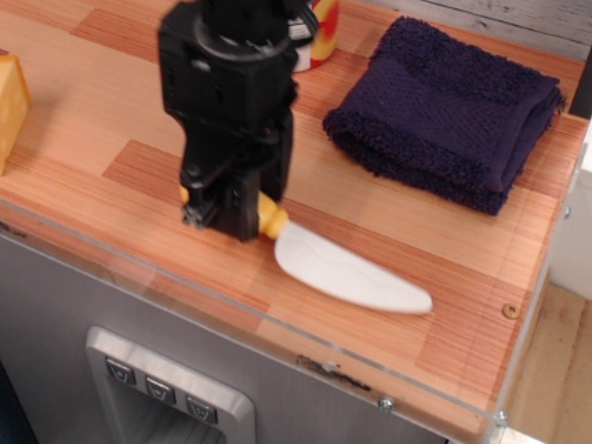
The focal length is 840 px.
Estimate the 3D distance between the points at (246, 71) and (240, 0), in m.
0.032
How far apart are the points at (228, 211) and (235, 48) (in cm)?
9.4
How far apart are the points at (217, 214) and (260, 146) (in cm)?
3.9
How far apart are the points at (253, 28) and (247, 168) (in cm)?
7.0
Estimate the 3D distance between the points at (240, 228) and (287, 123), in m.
0.054
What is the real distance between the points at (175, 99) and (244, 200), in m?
0.055
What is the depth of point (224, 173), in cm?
36.8
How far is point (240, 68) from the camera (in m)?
0.346
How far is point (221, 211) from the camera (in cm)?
40.1
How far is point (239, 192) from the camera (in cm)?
37.1
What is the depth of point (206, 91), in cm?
36.4
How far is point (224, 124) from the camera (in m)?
0.371
